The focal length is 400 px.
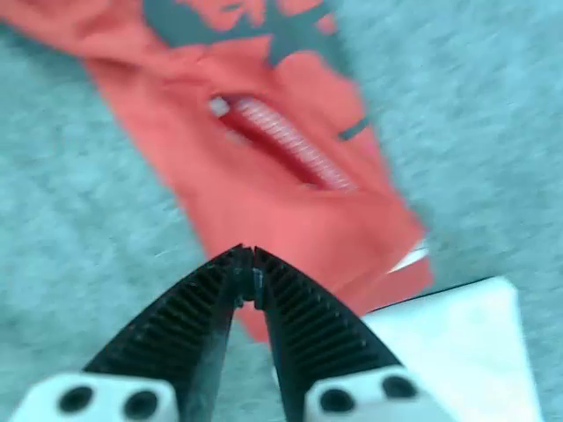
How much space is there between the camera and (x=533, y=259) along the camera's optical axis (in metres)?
0.222

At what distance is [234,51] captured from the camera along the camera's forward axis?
0.171 m

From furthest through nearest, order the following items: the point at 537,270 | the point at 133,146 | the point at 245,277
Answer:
1. the point at 537,270
2. the point at 133,146
3. the point at 245,277

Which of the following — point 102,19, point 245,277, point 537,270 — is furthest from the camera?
point 537,270

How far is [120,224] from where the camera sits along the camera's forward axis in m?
0.210

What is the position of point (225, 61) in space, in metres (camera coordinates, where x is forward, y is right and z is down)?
(0.172, -0.022, -0.062)

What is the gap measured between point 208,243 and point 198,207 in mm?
22

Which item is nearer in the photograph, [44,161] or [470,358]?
[44,161]

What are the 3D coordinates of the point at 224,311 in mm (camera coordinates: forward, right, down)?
(108, -14, 29)

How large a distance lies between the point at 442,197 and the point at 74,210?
189 millimetres

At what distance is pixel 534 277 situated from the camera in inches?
8.98

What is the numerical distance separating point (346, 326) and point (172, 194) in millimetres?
131

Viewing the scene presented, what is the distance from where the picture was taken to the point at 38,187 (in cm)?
20.1

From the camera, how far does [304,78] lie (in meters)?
0.175

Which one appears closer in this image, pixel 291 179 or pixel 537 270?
pixel 291 179

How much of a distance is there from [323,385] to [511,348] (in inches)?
8.26

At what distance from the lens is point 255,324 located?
236mm

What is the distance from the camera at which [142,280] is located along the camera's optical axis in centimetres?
22.5

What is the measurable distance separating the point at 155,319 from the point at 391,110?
0.456ft

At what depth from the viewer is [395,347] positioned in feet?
0.771

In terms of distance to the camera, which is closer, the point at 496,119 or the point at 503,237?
the point at 496,119

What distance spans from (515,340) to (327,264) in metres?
0.128

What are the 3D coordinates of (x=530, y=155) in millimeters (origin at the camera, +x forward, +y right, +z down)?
(195, 123, -25)
